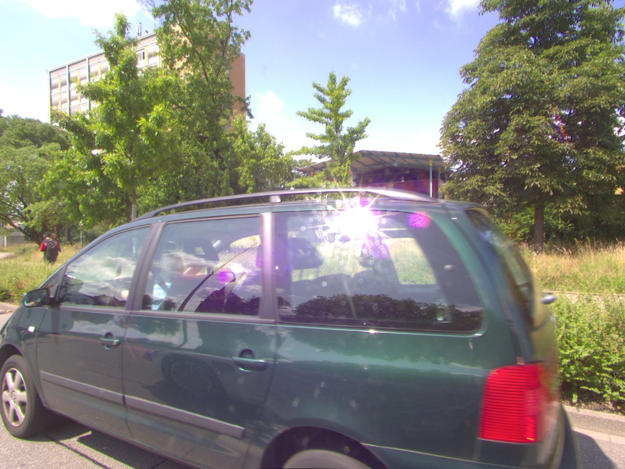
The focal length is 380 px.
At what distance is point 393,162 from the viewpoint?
157 feet

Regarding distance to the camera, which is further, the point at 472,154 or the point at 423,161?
the point at 423,161

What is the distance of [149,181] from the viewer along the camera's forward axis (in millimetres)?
8717

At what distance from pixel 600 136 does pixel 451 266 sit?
1467cm

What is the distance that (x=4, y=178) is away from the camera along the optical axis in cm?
2547

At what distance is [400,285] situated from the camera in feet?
9.98

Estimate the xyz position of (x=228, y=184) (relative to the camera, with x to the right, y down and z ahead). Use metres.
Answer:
(-4.17, -2.35, 18.86)

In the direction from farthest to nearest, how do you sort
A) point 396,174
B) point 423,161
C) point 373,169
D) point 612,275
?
1. point 396,174
2. point 373,169
3. point 423,161
4. point 612,275

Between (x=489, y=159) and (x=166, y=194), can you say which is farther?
(x=166, y=194)

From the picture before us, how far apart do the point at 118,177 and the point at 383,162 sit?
147ft

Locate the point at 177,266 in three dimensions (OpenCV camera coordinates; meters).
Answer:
(-0.95, 0.22, 2.65)

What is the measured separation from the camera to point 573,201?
12.3 m

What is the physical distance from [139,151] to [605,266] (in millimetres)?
11535

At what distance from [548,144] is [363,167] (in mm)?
38255

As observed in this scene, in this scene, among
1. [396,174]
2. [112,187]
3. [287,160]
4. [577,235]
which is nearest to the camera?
[112,187]

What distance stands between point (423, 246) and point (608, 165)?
13.6m

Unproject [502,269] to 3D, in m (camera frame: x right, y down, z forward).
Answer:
(0.68, 0.12, 1.41)

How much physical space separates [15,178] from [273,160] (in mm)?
24158

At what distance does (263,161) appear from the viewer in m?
16.9

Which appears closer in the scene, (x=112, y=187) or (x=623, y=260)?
(x=112, y=187)

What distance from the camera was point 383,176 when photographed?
58347 millimetres

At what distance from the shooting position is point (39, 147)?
2840 cm

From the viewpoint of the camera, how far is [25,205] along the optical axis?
96.1ft
